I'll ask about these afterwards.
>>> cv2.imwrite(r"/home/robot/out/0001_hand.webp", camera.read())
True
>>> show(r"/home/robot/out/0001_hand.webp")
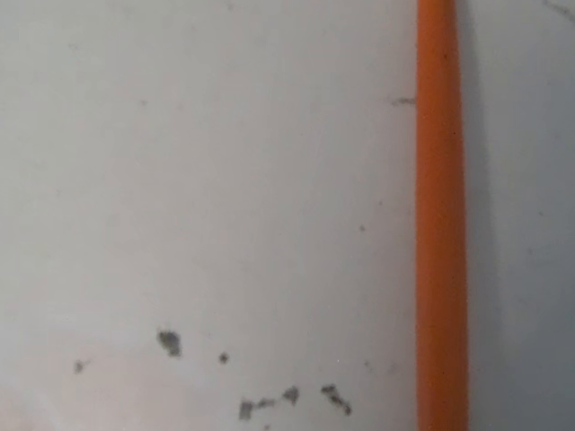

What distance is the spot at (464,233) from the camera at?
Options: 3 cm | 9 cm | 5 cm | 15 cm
9 cm
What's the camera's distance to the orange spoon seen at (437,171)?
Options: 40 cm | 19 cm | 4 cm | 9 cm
9 cm
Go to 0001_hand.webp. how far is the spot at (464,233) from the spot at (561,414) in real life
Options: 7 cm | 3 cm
3 cm
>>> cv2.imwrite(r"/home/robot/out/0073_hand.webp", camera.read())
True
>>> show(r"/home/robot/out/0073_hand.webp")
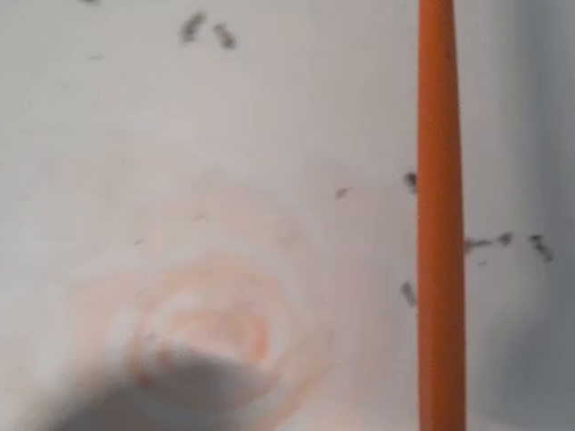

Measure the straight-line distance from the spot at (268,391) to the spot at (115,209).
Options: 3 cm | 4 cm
4 cm
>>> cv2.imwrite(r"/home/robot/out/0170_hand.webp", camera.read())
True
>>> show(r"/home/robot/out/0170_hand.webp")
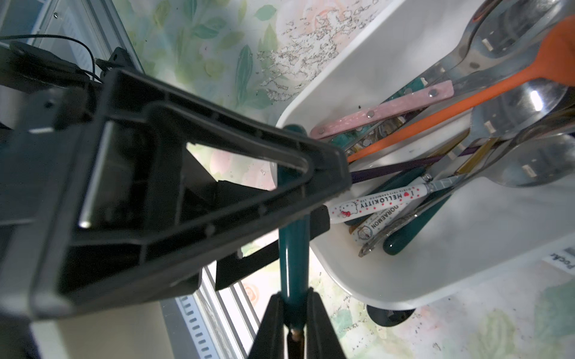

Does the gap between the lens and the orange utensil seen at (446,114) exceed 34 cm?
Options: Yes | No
No
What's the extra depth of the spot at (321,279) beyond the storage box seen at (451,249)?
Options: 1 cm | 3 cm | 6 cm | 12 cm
6 cm
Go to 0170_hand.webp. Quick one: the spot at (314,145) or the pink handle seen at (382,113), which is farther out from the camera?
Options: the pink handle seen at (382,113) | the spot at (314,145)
the pink handle seen at (382,113)
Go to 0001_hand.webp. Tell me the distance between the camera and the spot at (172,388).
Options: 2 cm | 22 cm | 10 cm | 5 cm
10 cm
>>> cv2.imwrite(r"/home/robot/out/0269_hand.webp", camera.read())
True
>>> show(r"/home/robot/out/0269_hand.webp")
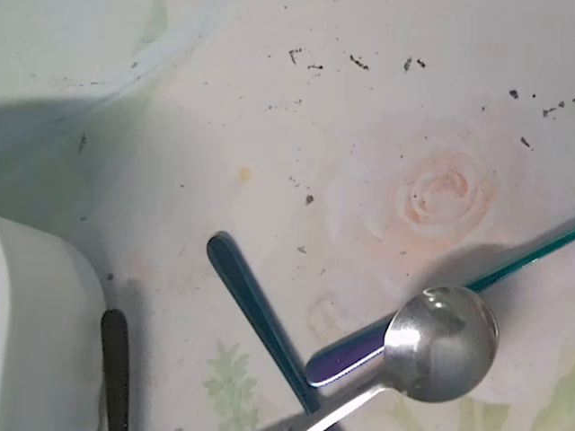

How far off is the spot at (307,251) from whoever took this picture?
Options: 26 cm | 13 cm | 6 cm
26 cm
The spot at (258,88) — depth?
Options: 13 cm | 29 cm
29 cm
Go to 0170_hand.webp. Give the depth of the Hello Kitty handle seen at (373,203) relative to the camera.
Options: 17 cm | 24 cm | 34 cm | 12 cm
17 cm
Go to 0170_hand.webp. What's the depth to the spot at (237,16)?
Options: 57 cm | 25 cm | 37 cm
25 cm
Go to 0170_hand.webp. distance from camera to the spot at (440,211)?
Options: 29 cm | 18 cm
18 cm
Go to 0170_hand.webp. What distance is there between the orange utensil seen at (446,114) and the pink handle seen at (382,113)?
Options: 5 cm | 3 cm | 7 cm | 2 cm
5 cm
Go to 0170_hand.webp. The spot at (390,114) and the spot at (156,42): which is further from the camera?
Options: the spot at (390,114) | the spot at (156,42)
the spot at (156,42)
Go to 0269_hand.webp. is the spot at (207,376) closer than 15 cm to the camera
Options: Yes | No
No
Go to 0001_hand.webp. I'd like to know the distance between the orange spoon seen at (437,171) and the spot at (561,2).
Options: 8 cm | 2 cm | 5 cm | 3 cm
3 cm
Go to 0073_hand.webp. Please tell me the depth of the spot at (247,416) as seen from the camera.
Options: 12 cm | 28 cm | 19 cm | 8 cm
12 cm
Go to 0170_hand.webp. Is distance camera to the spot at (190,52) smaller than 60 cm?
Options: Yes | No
Yes
